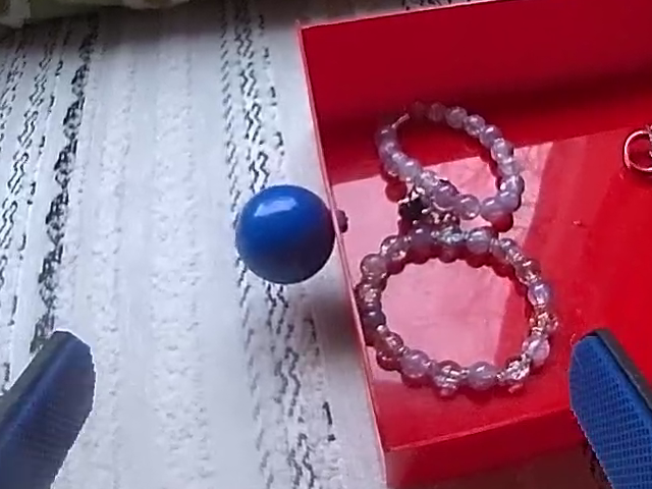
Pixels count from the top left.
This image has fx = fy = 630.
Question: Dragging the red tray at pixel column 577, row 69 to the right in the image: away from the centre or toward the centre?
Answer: Away from the centre.

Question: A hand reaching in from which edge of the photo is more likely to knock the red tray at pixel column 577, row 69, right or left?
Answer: Right.

